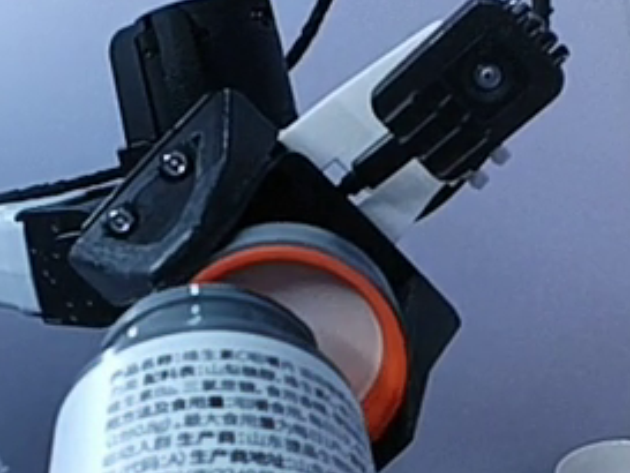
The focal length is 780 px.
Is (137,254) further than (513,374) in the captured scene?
No

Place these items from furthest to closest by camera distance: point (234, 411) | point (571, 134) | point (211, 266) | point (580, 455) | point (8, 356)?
1. point (571, 134)
2. point (580, 455)
3. point (8, 356)
4. point (211, 266)
5. point (234, 411)

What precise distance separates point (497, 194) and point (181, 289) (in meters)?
0.73

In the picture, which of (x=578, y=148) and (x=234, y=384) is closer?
(x=234, y=384)

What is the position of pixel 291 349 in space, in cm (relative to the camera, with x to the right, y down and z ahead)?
(-0.3, 1.6, 10.9)

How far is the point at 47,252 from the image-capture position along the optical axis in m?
0.34

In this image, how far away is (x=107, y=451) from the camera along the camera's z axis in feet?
0.31

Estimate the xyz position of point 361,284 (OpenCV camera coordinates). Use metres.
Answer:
(0.009, 0.009, 0.149)

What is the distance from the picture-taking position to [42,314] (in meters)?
0.36

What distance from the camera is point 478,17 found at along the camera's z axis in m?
0.21

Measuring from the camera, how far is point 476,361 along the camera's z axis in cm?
82.3

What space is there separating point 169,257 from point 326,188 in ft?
0.23

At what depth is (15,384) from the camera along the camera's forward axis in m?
0.69

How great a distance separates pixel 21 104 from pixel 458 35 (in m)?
0.56

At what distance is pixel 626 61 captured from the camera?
84.8 cm

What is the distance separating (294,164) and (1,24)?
555mm

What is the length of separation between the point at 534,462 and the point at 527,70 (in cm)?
73.7

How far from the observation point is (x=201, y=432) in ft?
0.30

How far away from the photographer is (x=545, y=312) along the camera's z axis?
0.84m

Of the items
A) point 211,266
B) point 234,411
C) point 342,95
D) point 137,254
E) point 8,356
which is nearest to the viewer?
point 234,411

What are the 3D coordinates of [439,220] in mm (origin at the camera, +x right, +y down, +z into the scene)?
(127, -17, 797)

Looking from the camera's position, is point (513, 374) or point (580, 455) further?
point (513, 374)

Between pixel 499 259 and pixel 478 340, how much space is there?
0.289 ft
